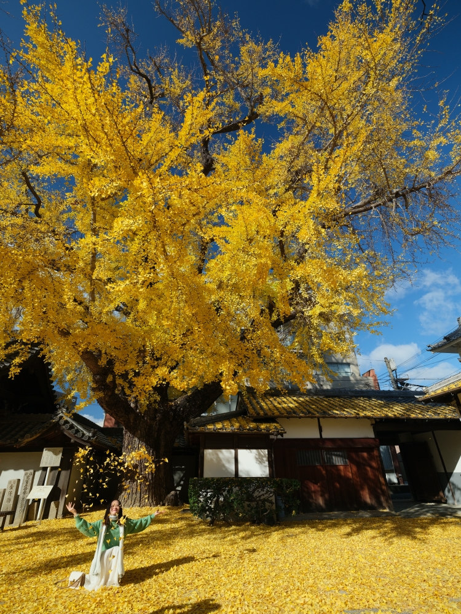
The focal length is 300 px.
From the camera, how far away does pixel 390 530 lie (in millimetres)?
7094

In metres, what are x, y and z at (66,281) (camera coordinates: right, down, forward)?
(-3.60, -0.56, 6.71)

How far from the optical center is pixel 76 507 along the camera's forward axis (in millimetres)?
9953

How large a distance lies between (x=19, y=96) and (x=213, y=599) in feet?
27.6

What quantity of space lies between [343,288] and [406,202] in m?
3.70

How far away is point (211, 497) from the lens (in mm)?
8039

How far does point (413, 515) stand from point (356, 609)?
23.8 ft

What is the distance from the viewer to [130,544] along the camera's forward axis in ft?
20.5

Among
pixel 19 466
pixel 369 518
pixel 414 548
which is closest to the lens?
pixel 414 548

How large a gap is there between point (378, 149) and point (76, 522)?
1092 centimetres

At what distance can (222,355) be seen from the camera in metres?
7.05

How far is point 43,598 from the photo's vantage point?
151 inches

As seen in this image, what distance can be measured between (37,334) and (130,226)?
352 cm

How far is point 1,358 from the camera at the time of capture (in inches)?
324

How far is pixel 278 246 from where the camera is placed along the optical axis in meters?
9.40

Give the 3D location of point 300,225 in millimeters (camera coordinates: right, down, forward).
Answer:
(1772, -2069, 7746)

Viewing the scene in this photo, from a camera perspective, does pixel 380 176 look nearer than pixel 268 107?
Yes

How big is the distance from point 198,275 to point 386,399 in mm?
10435

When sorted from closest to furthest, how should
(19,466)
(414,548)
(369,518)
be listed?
(414,548) → (369,518) → (19,466)

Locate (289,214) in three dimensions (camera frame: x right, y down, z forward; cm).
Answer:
(146, -230, 760)

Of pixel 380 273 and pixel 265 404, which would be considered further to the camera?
pixel 265 404

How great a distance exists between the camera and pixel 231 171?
966 centimetres

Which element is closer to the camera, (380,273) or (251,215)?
(251,215)
